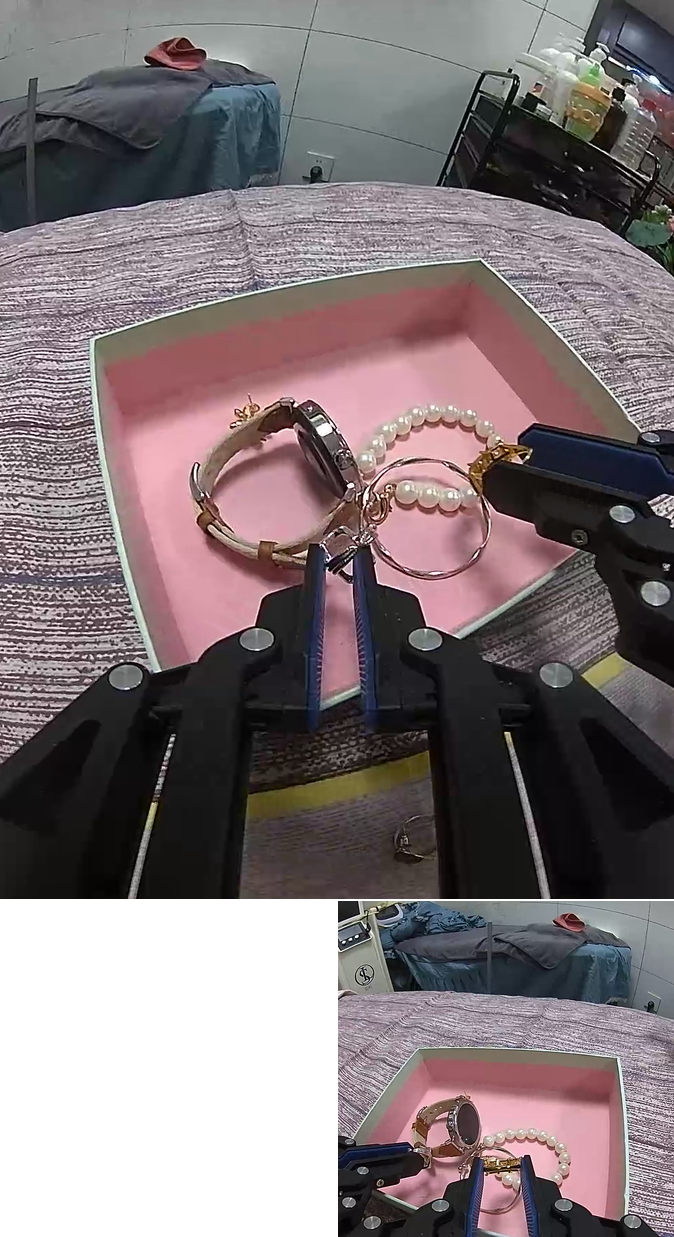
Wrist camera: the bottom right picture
<question>Less than 70 mm from the camera: is that where the pink-lined box near [620, 1092] is?</question>
<answer>No.</answer>
<question>Of the two, the massage bed near [522, 954] and the white machine near [351, 940], which one is farther back?</question>
<answer>The white machine.</answer>
<question>Tell me: the point at [652, 1185] or the pale strap near [440, 1107], which is nearer the camera?</question>
<answer>The point at [652, 1185].</answer>
<question>distance camera the point at [410, 949]
(in millimeters)</question>
<answer>~1337 mm.</answer>
